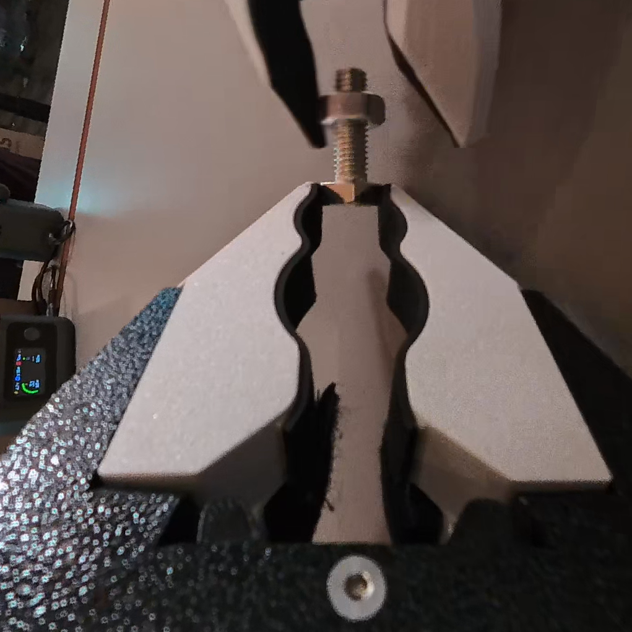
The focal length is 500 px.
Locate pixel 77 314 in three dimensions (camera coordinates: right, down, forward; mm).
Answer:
(-178, -7, 397)

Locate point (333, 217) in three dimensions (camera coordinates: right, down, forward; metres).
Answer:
(0.007, -0.036, 0.173)

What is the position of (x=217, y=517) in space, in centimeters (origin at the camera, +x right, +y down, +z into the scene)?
(-1.1, 2.2, 6.4)

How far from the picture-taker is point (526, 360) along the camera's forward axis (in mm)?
80

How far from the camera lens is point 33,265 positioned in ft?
1.75

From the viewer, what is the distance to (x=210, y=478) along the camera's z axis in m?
0.07

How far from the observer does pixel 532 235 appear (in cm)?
11.5

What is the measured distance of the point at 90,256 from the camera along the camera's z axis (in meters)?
0.38

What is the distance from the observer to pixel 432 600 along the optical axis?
2.08 inches

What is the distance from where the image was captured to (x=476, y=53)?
84 mm

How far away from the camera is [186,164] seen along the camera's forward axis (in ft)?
0.88

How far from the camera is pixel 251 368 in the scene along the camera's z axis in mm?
81
